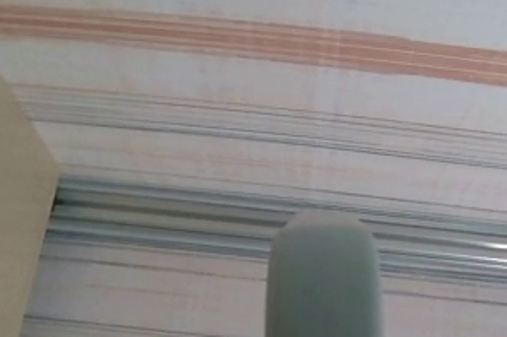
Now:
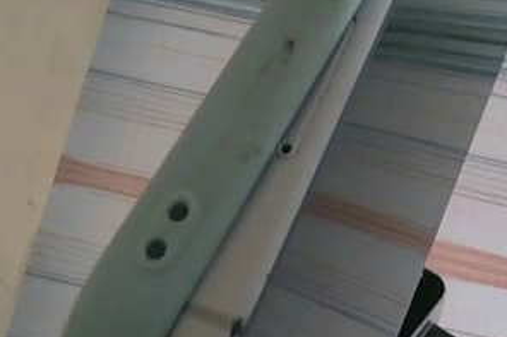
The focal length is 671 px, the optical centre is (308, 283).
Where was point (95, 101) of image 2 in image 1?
out of view
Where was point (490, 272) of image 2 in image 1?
out of view
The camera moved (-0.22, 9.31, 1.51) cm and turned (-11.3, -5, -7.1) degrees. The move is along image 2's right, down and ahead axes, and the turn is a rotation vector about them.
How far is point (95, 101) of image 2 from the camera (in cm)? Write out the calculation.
Same point in image 1: out of view, so can't triangulate
Estimated depth ≈ 74.8 cm
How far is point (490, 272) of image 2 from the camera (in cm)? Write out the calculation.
Same point in image 1: out of view, so can't triangulate
Estimated depth ≈ 71.7 cm
